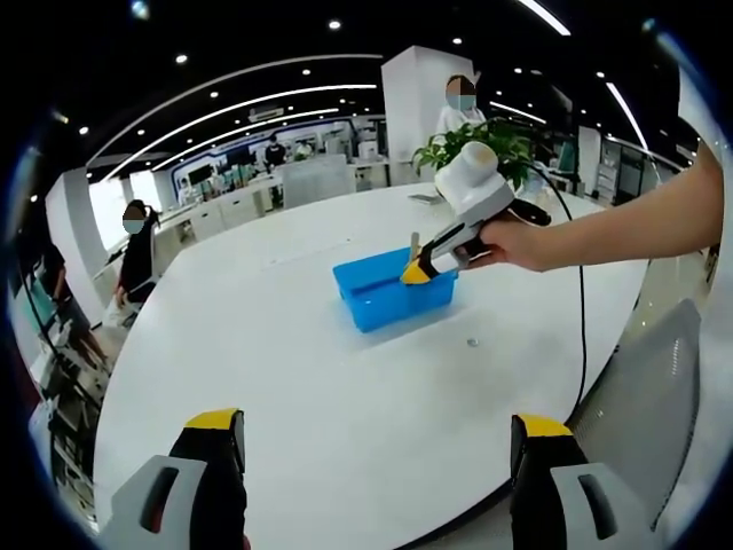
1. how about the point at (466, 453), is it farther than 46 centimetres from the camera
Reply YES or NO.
NO
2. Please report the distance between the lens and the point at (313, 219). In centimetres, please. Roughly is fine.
83 centimetres
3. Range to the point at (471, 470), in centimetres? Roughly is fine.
17 centimetres
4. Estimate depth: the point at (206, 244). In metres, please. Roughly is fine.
0.82 metres
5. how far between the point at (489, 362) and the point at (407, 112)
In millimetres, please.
3244 millimetres
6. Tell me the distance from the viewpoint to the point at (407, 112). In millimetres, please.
2421 millimetres
